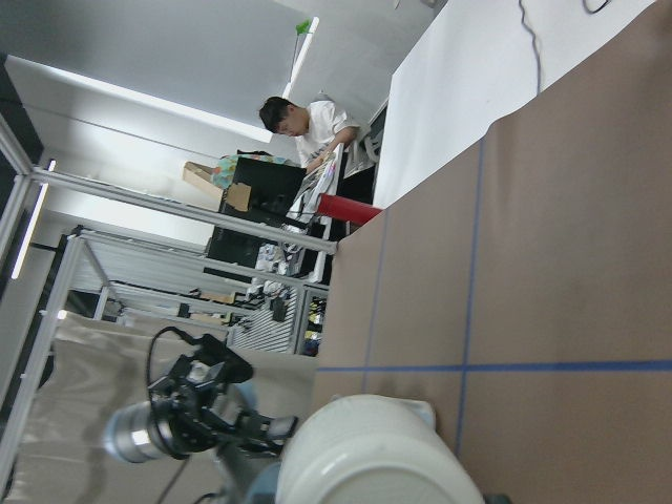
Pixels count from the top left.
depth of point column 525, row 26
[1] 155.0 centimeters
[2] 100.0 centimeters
[2]
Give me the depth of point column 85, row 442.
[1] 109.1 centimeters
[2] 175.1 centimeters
[2]
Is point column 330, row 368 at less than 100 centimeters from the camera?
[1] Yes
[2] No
[2]
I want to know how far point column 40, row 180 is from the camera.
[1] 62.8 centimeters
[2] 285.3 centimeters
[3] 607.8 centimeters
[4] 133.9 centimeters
[4]
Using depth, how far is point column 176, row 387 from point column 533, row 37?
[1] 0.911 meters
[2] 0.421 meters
[1]
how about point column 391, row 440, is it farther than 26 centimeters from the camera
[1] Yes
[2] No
[2]
